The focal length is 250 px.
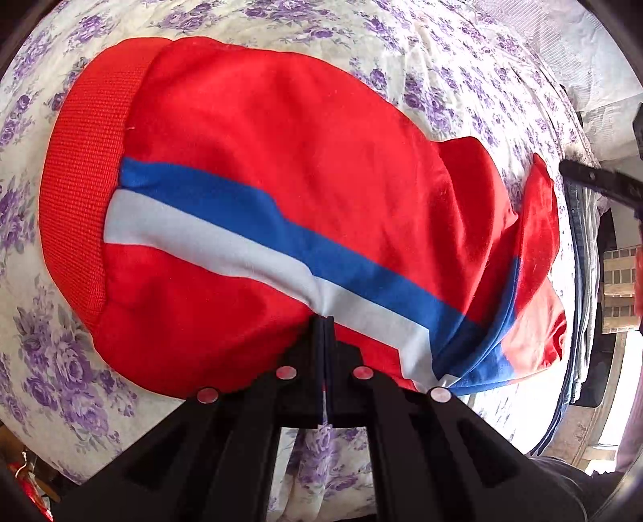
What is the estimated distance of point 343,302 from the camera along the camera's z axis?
119mm

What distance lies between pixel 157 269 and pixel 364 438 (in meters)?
0.145

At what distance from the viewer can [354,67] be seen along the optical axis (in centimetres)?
13.2

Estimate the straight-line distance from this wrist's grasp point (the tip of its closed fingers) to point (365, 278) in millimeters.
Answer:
37

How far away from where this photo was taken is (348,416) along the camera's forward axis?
6.3cm

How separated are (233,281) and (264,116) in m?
0.066

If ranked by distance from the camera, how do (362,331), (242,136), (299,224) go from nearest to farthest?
(242,136)
(299,224)
(362,331)

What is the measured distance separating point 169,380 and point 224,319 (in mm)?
36

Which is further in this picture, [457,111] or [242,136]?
[457,111]

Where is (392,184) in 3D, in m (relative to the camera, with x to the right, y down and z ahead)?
(0.037, -0.040, 0.118)

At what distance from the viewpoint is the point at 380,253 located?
0.404 feet

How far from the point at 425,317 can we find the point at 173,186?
14.8 cm

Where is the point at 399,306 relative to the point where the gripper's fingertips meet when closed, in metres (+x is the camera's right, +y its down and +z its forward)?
(0.045, -0.011, 0.001)

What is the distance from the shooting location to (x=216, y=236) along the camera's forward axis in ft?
0.264

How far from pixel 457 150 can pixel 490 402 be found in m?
0.235

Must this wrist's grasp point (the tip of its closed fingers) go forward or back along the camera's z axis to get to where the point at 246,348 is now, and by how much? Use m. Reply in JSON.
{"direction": "back", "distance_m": 0.042}

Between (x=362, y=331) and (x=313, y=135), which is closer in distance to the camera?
(x=313, y=135)

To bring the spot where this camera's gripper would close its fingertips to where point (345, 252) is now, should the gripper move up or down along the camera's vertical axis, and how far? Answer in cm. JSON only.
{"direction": "up", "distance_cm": 4.0}

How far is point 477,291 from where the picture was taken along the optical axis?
160 millimetres

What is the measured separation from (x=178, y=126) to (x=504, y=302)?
222mm

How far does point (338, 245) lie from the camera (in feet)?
0.367

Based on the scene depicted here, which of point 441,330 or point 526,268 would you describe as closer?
point 441,330

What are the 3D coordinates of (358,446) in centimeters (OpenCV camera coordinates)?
(2.4, 11.4, 12.1)

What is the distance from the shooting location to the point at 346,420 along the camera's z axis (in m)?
0.064

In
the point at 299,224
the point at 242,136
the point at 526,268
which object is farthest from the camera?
the point at 526,268

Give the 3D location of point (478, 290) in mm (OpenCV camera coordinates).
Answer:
(122, 21, 160)

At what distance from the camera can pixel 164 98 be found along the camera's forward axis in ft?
0.198
